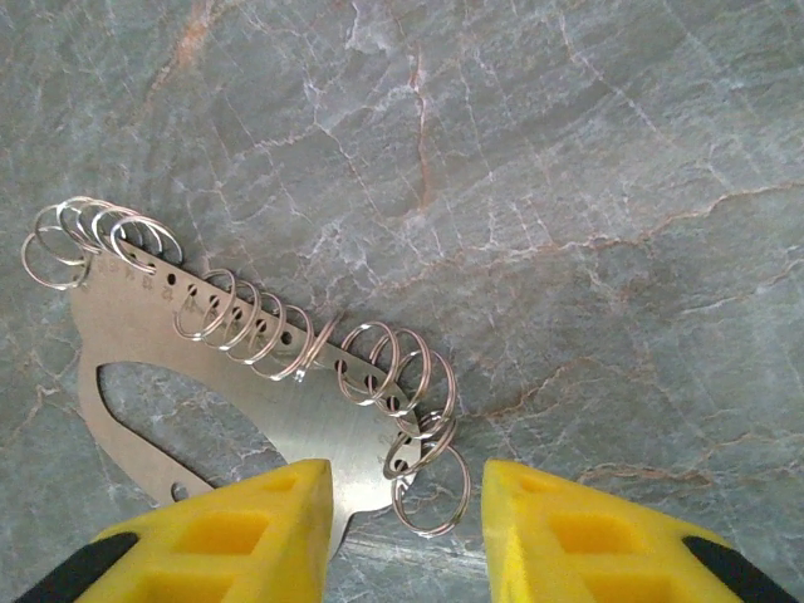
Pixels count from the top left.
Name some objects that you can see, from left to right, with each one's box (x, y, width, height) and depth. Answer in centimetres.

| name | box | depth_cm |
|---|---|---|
| silver metal ring | [57, 196, 57, 59] | 18.5 |
| metal plate with holes | [72, 247, 326, 308] | 17.6 |
| silver metal ring | [90, 205, 54, 54] | 17.8 |
| silver metal ring | [109, 215, 74, 59] | 16.5 |
| silver metal ring | [202, 280, 59, 72] | 15.6 |
| silver metal ring | [227, 293, 59, 73] | 15.1 |
| silver metal ring | [251, 305, 63, 76] | 14.8 |
| silver metal ring | [294, 312, 50, 70] | 14.2 |
| silver metal ring | [335, 322, 66, 84] | 13.7 |
| silver metal ring | [368, 329, 64, 88] | 13.7 |
| silver metal ring | [383, 412, 74, 67] | 13.1 |
| silver metal ring | [391, 441, 80, 98] | 13.6 |
| silver metal ring | [397, 350, 60, 90] | 12.2 |

